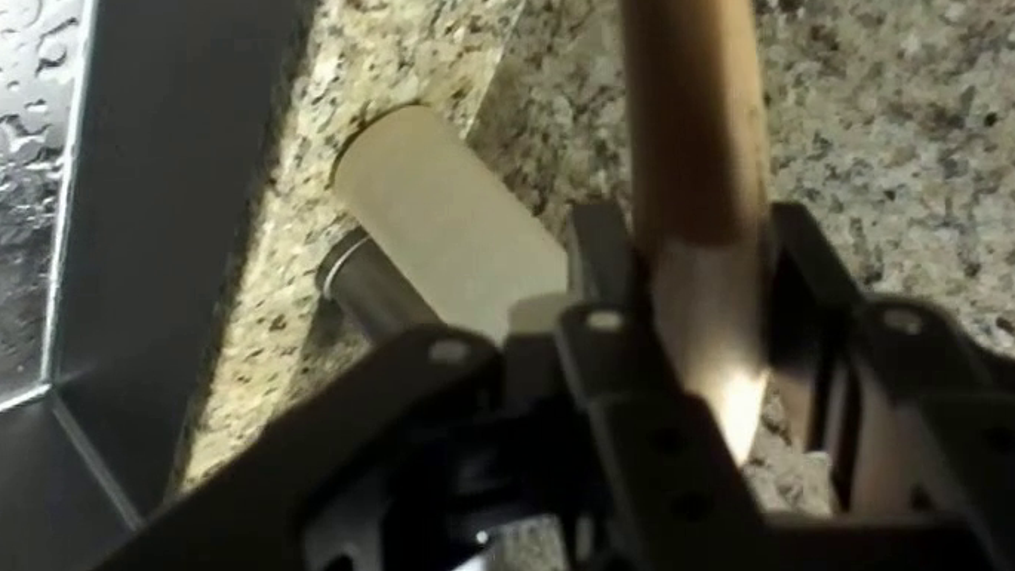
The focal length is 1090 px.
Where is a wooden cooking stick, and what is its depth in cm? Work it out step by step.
Location: (695, 92)
Edge pixels: (624, 50), (754, 33)
Apparent size = sqrt((754 - 624)^2 + (50 - 33)^2) = 131 px
True size: about 1.9 cm
Depth = focal length * true size / apparent size = 1090 * 1.9 / 131 = 15.8 cm
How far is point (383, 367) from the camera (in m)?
0.117
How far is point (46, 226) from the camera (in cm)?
64.6
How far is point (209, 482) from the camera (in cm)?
9.8
